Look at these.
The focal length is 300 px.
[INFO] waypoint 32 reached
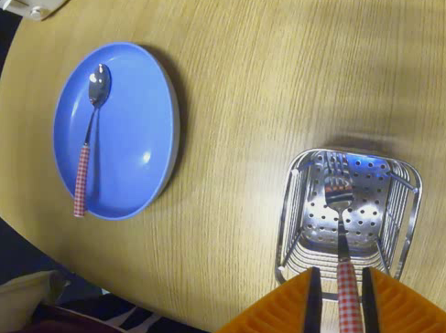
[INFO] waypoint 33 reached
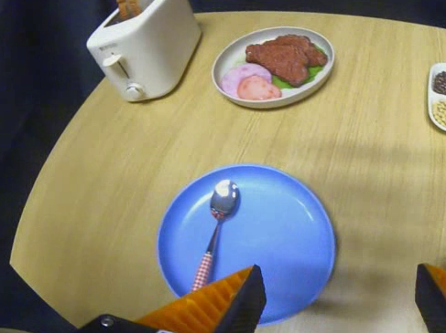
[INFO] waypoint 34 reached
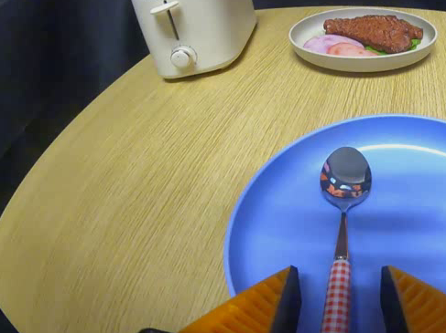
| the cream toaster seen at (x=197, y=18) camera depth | 32.9 cm. |
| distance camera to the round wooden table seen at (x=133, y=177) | 28.9 cm. |
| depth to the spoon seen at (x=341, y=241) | 15.1 cm. |
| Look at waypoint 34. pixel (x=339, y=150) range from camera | 20.0 cm. |
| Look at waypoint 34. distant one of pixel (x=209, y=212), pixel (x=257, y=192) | Pixel (x=209, y=212). |
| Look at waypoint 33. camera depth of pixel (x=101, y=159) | 49.0 cm. |
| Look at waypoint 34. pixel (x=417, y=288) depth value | 9.6 cm. |
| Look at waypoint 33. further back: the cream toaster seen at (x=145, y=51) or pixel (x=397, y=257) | The cream toaster seen at (x=145, y=51). |
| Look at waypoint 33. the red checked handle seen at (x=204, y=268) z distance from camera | 30.2 cm. |
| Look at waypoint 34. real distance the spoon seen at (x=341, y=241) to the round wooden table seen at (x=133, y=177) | 20.9 cm. |
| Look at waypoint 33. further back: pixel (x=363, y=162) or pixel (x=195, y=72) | Pixel (x=195, y=72). |
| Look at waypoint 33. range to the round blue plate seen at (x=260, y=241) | 32.4 cm. |
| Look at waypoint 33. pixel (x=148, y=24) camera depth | 39.9 cm. |
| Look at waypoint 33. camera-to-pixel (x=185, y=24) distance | 51.3 cm. |
